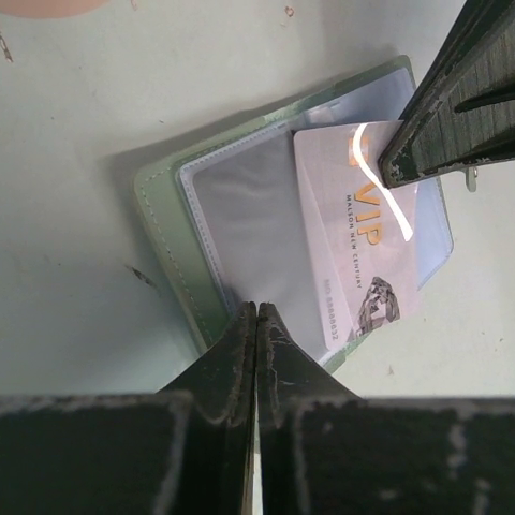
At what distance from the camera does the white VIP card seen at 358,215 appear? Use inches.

~7.3 in

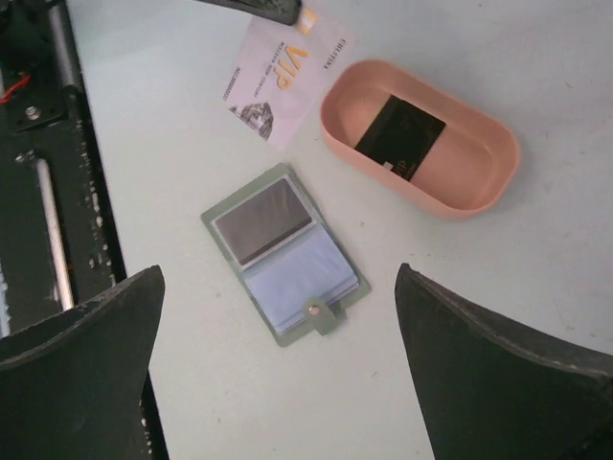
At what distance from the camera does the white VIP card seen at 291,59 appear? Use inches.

~8.7 in

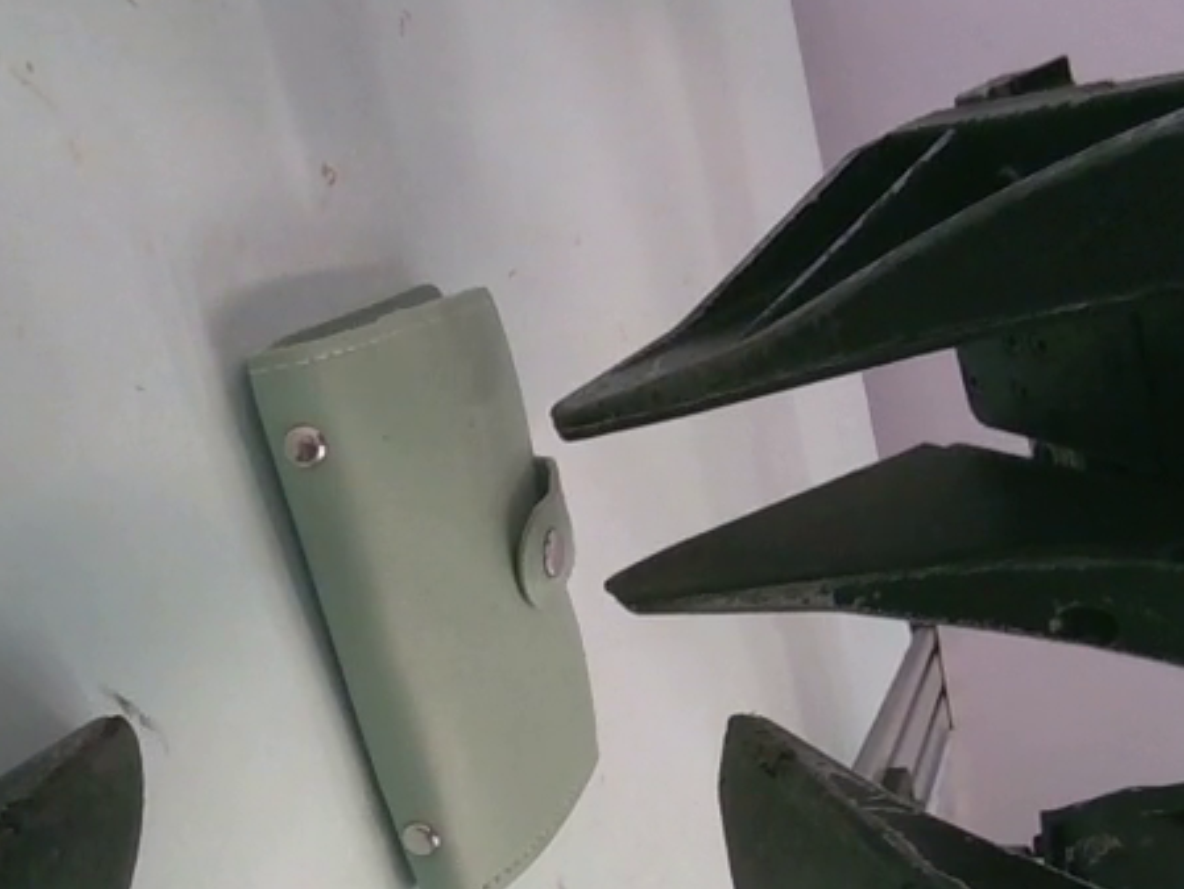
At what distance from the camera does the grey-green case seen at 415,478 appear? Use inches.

~7.8 in

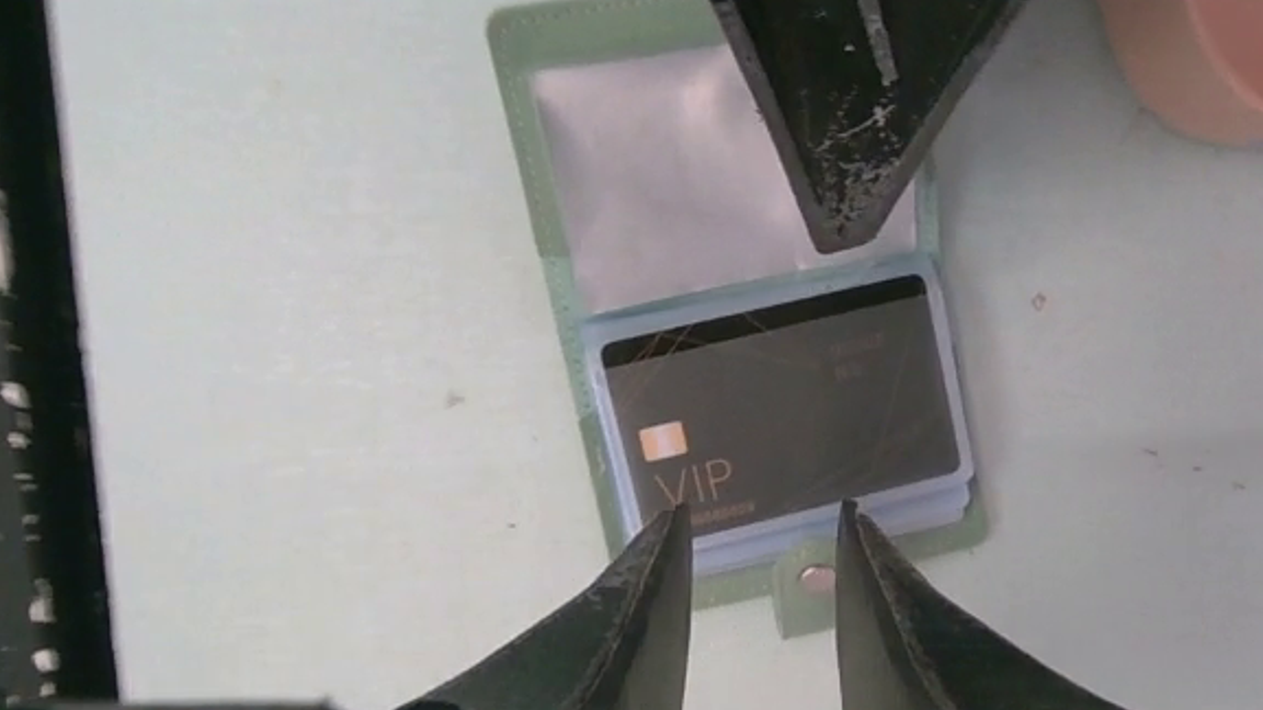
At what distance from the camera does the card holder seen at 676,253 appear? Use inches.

~9.4 in

